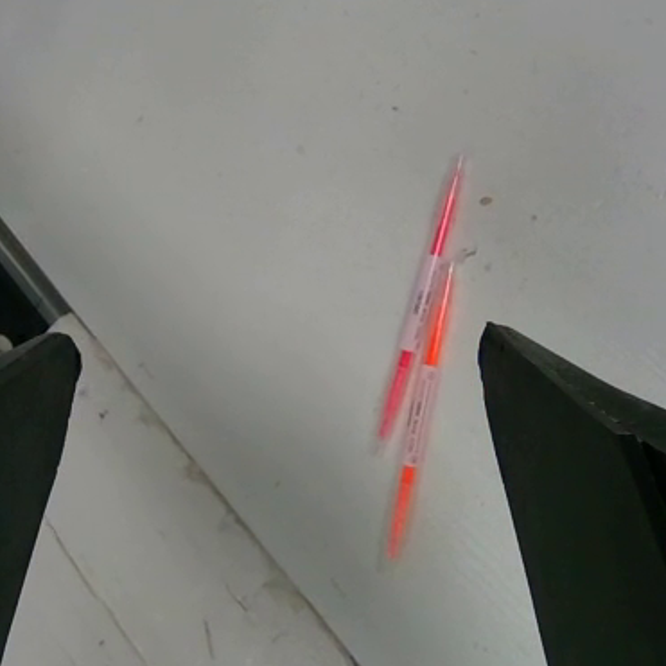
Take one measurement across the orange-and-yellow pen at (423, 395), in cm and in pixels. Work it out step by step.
Actual size ≈ 14.4 cm
Endpoints: (391, 557), (451, 262)
Size in pixels = sqrt((451 - 391)^2 + (557 - 262)^2) = 301 px
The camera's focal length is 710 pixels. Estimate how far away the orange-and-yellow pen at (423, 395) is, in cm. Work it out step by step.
Distance from the camera = focal length * actual size / size in pixels = 710 * 14.4 / 301 = 34.0 cm
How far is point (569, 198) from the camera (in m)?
0.33
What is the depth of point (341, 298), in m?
0.37
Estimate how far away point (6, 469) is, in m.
0.11
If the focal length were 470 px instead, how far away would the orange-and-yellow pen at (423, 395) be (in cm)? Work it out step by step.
Distance from the camera = focal length * actual size / size in pixels = 470 * 14.4 / 301 = 22.5 cm
